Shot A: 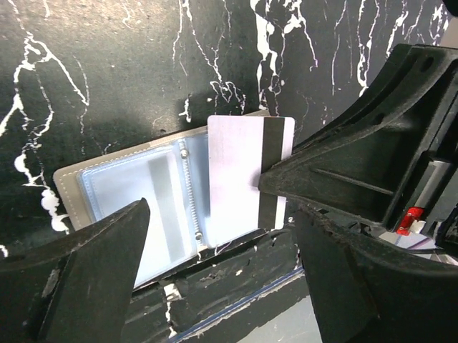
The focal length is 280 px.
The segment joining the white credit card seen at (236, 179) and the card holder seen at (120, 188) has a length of 0.075 m.
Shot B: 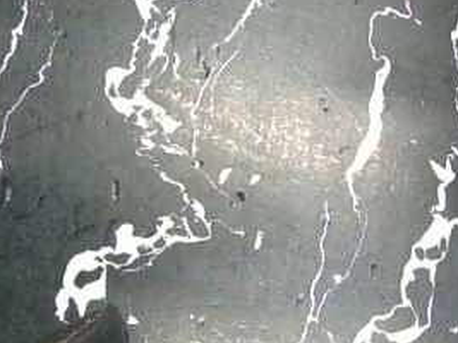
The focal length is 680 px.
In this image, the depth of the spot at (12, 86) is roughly 0.251 m.
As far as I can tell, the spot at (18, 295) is 0.251 m from the camera.
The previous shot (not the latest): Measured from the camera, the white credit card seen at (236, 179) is 0.189 m away.
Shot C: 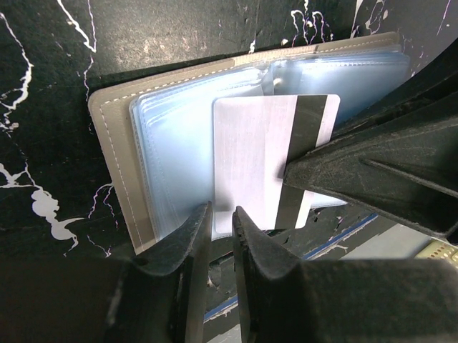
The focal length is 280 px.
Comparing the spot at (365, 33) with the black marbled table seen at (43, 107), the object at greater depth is the spot at (365, 33).
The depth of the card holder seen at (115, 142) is 0.104 m.
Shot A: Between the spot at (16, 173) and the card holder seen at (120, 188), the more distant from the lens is the card holder seen at (120, 188).
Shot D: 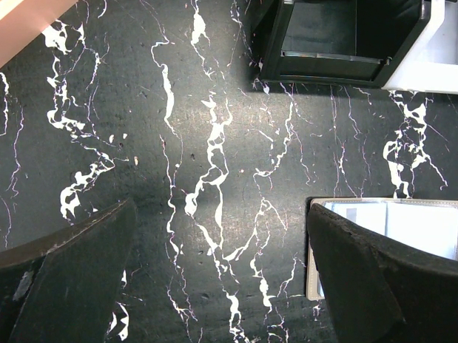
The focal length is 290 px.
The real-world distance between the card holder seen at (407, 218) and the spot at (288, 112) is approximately 0.163 m.
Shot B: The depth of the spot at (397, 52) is 0.276 m.
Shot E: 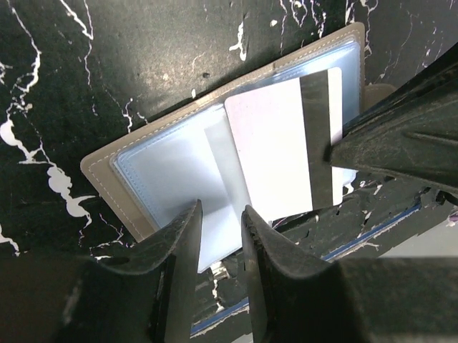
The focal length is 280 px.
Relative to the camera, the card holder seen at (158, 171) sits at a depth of 0.132 m.
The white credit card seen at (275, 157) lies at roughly 0.148 m from the camera.
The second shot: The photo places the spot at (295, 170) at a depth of 0.269 m.
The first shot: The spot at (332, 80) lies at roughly 0.268 m from the camera.
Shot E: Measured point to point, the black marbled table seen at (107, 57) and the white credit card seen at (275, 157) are 0.091 m apart.
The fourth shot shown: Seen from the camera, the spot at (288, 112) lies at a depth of 0.285 m.
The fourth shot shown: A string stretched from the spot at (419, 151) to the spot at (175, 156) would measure 0.262 m.
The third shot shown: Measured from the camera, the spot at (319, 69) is 0.128 m away.
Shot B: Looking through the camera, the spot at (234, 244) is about 0.264 m away.
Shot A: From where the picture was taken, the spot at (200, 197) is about 0.214 m away.
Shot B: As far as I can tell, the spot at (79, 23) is 0.254 m from the camera.
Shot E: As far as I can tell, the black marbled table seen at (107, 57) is 0.107 m from the camera.
